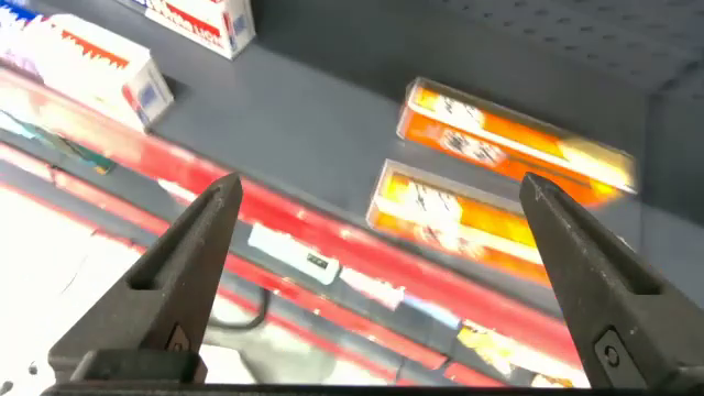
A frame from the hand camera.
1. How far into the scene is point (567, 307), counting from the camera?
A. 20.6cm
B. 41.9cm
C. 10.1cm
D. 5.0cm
C
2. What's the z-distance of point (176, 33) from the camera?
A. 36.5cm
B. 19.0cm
A
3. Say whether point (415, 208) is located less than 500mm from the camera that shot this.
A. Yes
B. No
A
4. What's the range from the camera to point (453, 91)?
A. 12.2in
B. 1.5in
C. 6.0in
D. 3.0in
A
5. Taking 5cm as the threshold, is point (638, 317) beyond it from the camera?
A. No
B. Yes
B
